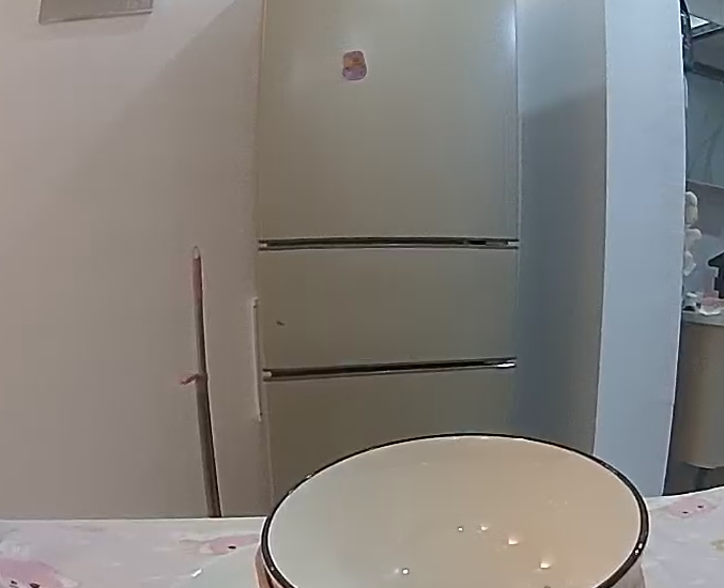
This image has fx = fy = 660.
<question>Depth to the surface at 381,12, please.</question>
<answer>Around 4ft.</answer>
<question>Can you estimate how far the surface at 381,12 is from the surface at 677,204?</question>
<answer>Around 3ft.</answer>
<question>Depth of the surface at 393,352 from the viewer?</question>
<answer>Around 4ft.</answer>
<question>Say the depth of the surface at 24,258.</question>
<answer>Around 5ft.</answer>
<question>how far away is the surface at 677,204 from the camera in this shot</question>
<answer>Around 5ft.</answer>
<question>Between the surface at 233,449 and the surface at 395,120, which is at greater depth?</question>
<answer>The surface at 233,449.</answer>
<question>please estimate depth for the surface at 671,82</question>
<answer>Around 5ft.</answer>
